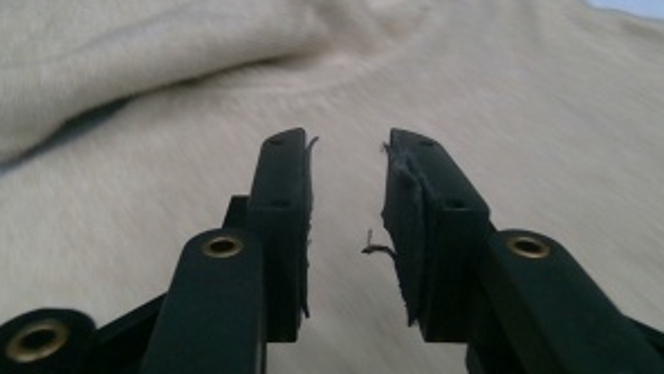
Q: What's the distance between the fabric near [561, 113] and the lifted sleeve near [171, 23]? Report lengths in inches. Leave out the unit.
A: 6.0
Q: how far away is pixel [198, 95] from the camera in this shot
Report lengths in inches. Leave out the unit.
A: 7.1
Q: how far past pixel [476, 269] is the lifted sleeve near [171, 23], depth-wise
Report lengths in inches. Leave out the unit.
A: 3.5
Q: Which object, pixel [512, 119] or pixel [270, 245], has more distance to the camera?
A: pixel [512, 119]
Q: Let me know the depth of the fabric near [561, 113]. Report lengths in inches. Leave out the unit.
A: 7.6
Q: Where along the depth axis is pixel [57, 68], counting from the camera? Report lengths in inches. Leave out the unit.
A: 5.9
